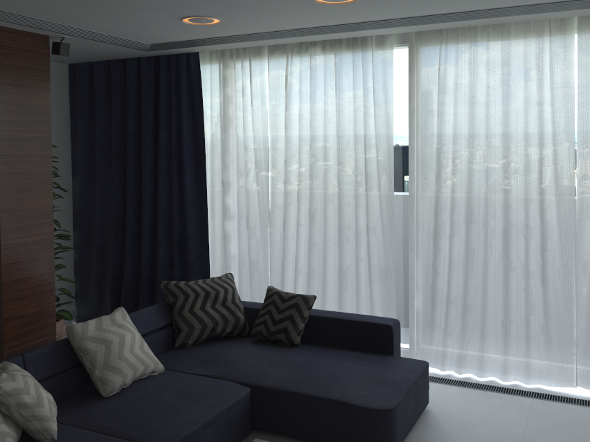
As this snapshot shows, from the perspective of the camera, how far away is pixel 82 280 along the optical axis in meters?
6.21

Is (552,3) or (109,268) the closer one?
(552,3)

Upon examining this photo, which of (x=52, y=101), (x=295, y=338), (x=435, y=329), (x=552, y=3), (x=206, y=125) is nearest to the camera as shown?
(x=552, y=3)

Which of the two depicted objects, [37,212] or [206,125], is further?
[206,125]

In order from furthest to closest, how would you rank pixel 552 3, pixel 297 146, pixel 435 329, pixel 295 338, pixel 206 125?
pixel 206 125, pixel 297 146, pixel 435 329, pixel 295 338, pixel 552 3

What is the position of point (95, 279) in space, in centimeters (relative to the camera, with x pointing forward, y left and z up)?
(611, 195, -56)

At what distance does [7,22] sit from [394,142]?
114 inches

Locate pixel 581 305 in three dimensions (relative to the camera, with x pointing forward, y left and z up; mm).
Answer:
(4188, -1951, -573)

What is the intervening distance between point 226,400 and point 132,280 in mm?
2713

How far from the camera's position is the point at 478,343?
4.52 meters

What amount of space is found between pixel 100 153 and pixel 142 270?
1208mm

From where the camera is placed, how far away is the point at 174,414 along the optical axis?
329 centimetres

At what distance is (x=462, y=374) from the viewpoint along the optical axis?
15.1ft

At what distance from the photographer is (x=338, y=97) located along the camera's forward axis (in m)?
4.81

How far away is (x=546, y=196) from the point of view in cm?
418

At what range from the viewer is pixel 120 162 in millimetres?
5839

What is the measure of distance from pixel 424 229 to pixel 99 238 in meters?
3.20

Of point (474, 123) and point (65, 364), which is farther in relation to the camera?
point (474, 123)

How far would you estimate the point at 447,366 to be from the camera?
4659mm

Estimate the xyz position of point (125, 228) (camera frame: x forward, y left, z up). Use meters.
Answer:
(5.94, 1.63, -0.07)

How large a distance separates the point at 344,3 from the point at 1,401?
2727mm

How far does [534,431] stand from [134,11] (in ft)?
11.5

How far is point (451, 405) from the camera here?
13.4 ft
